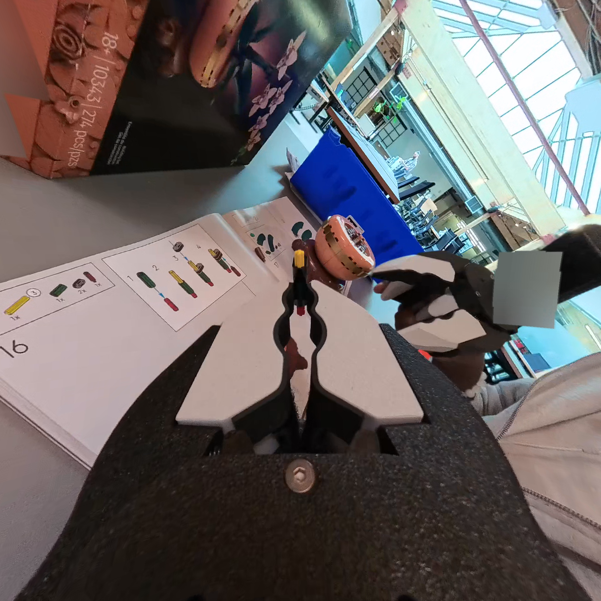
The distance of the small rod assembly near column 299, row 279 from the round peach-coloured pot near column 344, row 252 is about 0.151 m.
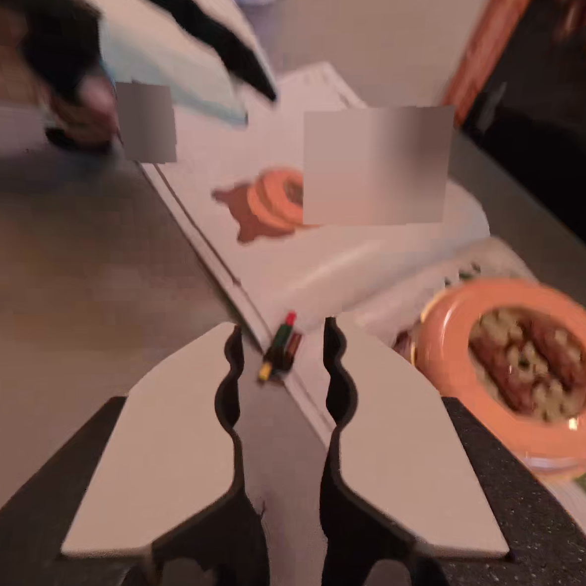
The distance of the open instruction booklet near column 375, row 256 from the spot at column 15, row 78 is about 0.208 m.
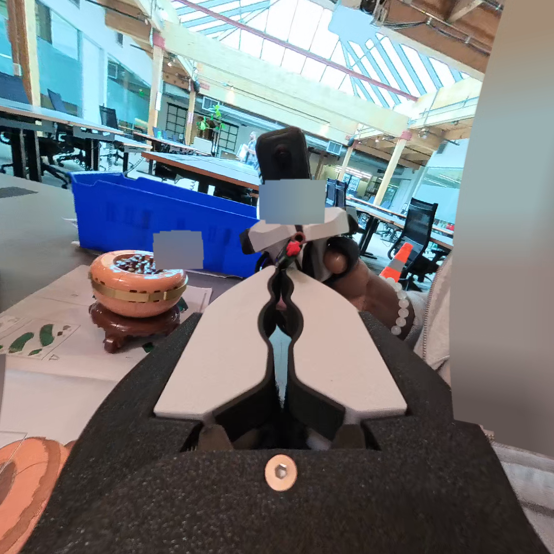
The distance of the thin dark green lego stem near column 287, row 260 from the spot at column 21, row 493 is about 0.181 m.
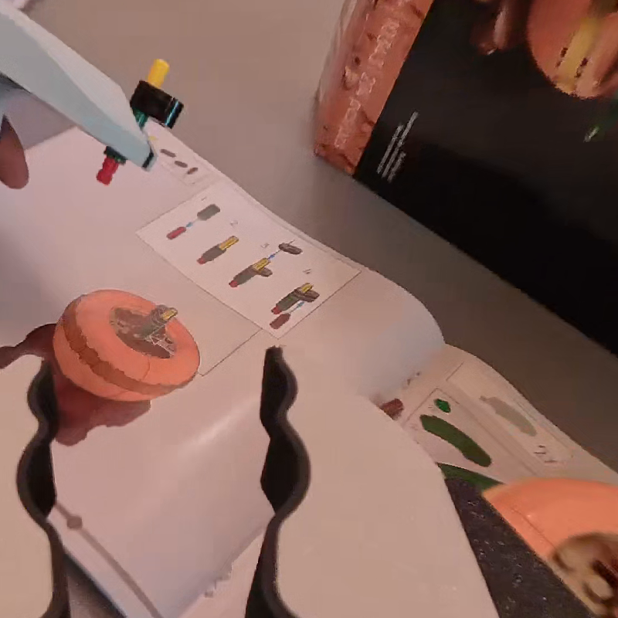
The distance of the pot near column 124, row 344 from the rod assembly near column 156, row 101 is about 0.088 m.
